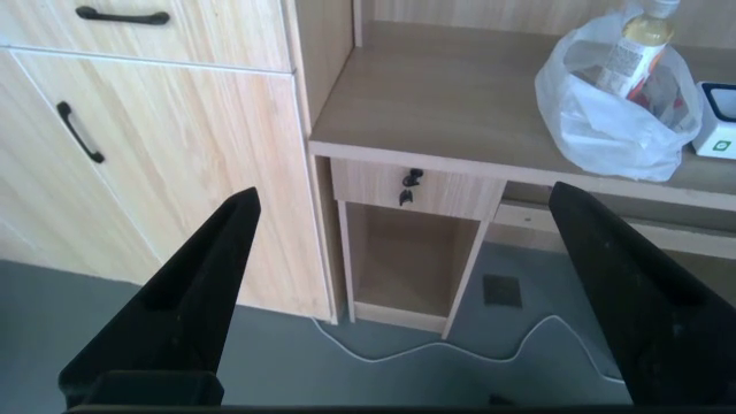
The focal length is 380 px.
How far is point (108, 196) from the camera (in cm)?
76.8
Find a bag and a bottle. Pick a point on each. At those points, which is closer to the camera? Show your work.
Bag: pixel (616, 142), depth ≈ 48.5 cm
Bottle: pixel (648, 32), depth ≈ 54.0 cm
Comparison: 48.5 < 54.0
Answer: bag
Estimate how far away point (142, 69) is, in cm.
53.2
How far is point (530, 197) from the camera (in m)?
0.630
